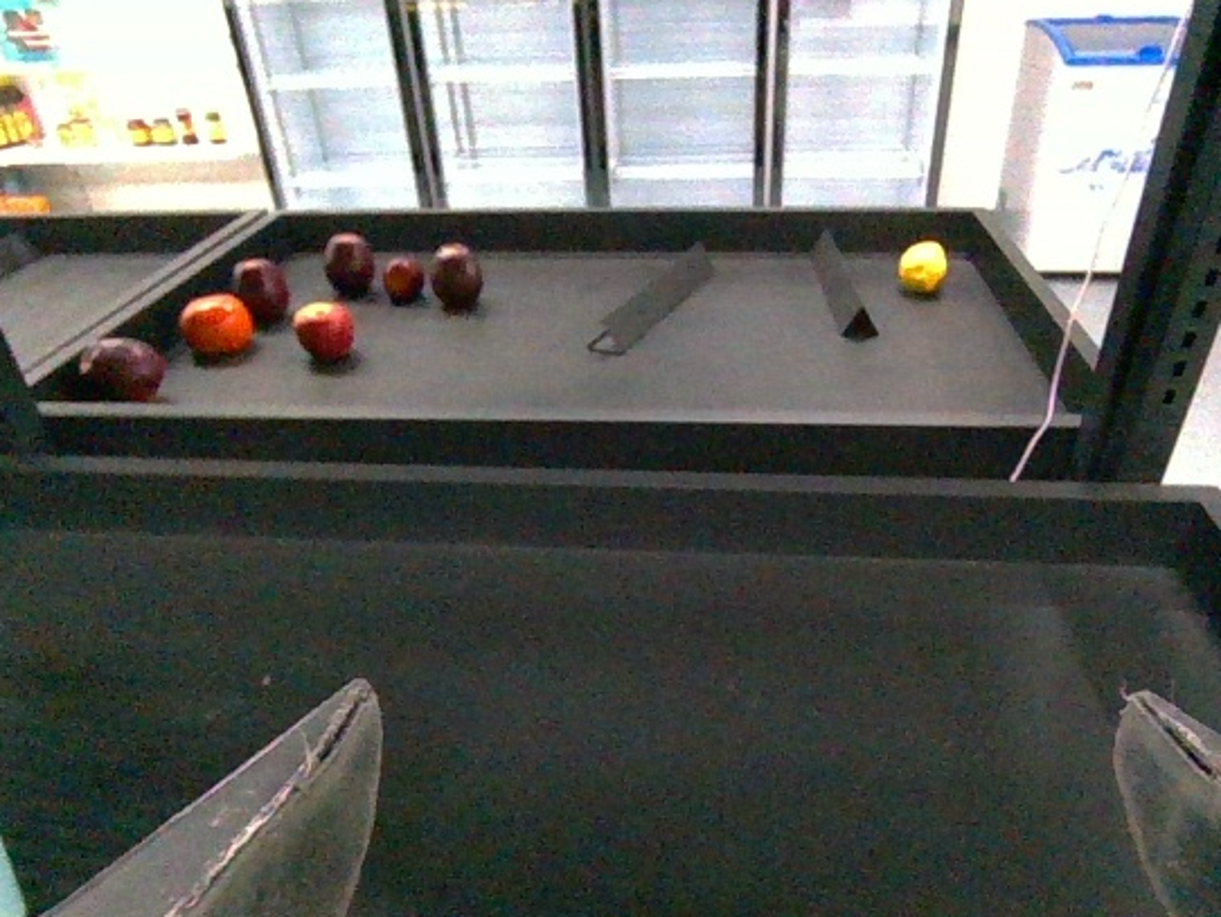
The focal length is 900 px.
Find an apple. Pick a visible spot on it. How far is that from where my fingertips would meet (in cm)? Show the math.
Where the fingertips would meet: pixel (744, 721), depth ~ 10.0 cm
Apple: pixel (321, 323), depth ~ 112.5 cm
Forward = object depth - fingertip depth = 112.5 - 10.0 = 102.5 cm
Right of the fingertips ~ -45.2 cm
Down from the fingertips ~ -27.0 cm
Total distance = sqrt(forward**2 + right**2 + down**2) = sqrt(102.5**2 + (-45.2)**2 + (-27.0)**2) = 115.2 cm
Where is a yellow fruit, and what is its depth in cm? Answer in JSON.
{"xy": [927, 262], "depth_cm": 129.3}
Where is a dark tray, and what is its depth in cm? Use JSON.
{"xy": [735, 740], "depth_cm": 62.8}
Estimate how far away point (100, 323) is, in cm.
108.0
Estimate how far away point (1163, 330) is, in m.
0.705
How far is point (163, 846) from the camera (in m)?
0.070
